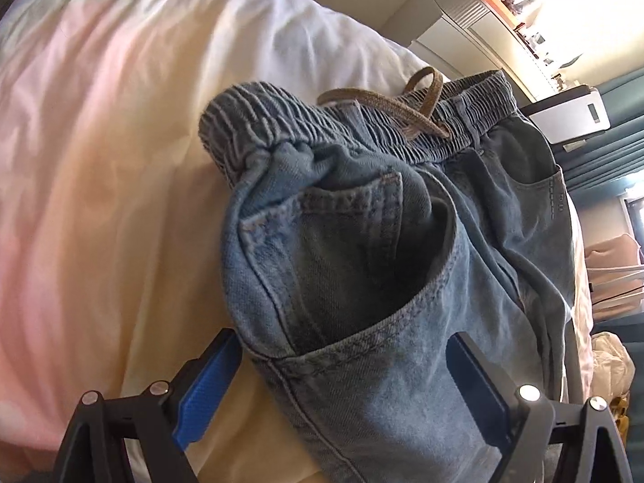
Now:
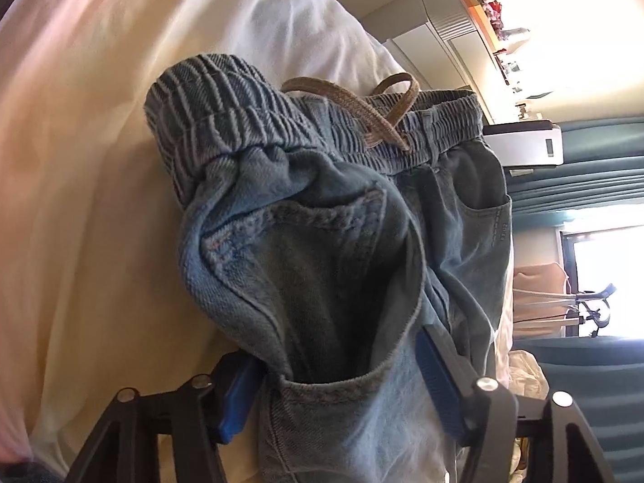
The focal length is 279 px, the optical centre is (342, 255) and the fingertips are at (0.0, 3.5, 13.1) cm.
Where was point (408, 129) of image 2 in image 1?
[444, 117]
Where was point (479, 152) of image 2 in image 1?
[518, 127]
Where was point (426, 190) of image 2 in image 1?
[475, 173]
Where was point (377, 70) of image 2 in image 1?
[403, 70]
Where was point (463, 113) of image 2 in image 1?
[493, 92]
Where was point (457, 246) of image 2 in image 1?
[516, 223]
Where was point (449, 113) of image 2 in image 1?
[480, 94]
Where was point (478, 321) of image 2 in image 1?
[549, 296]
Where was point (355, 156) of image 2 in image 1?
[397, 148]
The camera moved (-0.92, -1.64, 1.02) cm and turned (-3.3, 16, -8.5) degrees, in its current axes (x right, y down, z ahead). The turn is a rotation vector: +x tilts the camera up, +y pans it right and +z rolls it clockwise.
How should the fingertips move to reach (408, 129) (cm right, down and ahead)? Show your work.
Match in image 1: (444, 117)
Lens distortion: too large to triangulate
Estimated depth ≈ 20.6 cm
Right of the camera ≈ 5.4 cm
Down from the camera ≈ -10.2 cm
From the fingertips = (right, down, depth) − fingertips = (5.4, -10.2, 20.6) − (0.0, 3.5, 13.1) = (5.4, -13.7, 7.5) cm
Between the fingers? no
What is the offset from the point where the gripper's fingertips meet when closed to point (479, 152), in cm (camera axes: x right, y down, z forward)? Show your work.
Match in image 1: (518, 127)
Lens distortion: too large to triangulate
Estimated depth ≈ 26.4 cm
Right of the camera ≈ 15.0 cm
Down from the camera ≈ -11.2 cm
From the fingertips = (right, down, depth) − fingertips = (15.0, -11.2, 26.4) − (0.0, 3.5, 13.1) = (15.0, -14.7, 13.3) cm
Between the fingers? no
